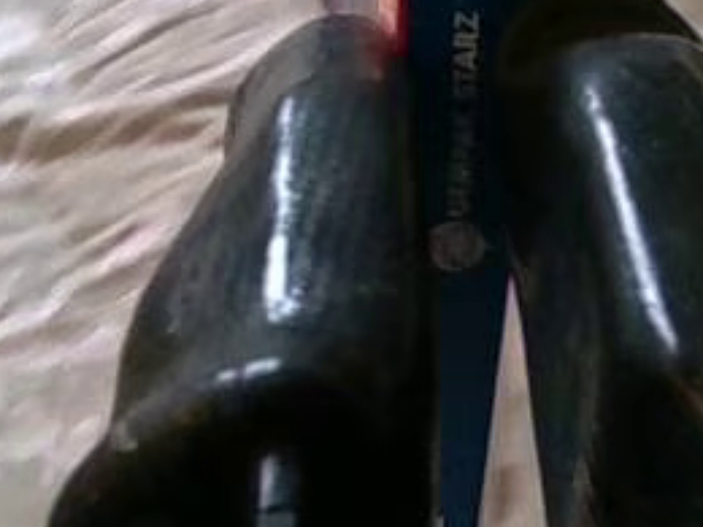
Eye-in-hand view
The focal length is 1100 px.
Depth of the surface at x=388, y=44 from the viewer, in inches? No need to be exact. 3
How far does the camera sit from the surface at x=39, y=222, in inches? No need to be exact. 20
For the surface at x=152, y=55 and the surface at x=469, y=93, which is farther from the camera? surface at x=152, y=55
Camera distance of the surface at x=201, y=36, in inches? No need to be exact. 21
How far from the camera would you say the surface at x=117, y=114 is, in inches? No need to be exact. 20
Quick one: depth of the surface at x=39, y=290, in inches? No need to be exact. 19
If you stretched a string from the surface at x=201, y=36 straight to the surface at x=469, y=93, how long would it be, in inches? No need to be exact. 18
